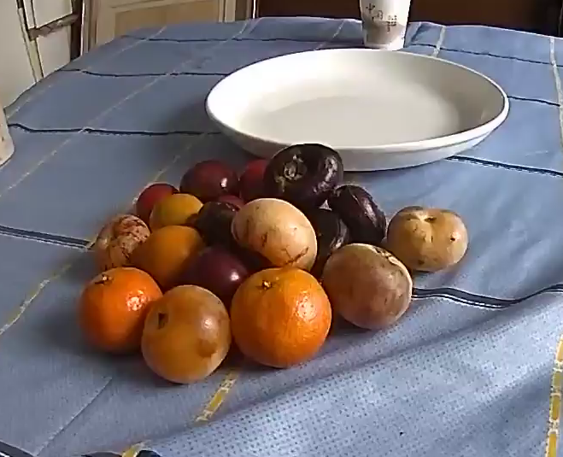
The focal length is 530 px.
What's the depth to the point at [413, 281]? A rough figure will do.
~28cm
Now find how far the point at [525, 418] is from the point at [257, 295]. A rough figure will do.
~13cm
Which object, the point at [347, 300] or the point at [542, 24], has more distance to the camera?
the point at [542, 24]
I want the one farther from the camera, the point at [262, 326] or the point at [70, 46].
the point at [70, 46]
